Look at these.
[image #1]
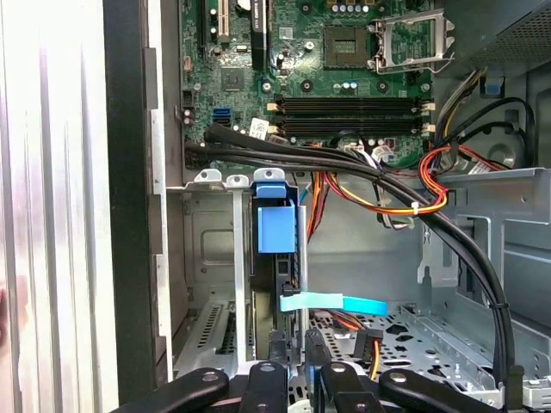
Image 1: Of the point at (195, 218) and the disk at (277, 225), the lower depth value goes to the disk at (277, 225).
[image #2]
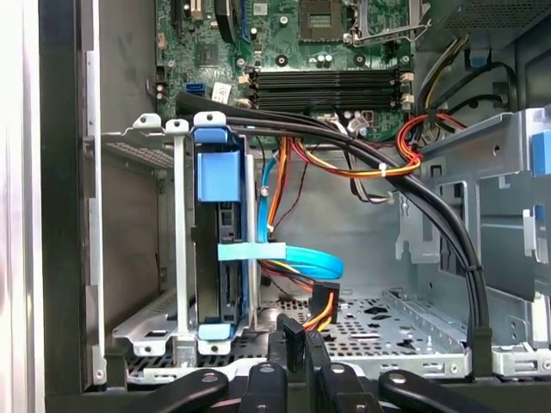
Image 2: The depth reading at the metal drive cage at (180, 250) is 186 millimeters.
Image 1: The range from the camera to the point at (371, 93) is 333 millimeters.
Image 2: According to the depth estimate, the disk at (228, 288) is 188 millimeters from the camera.
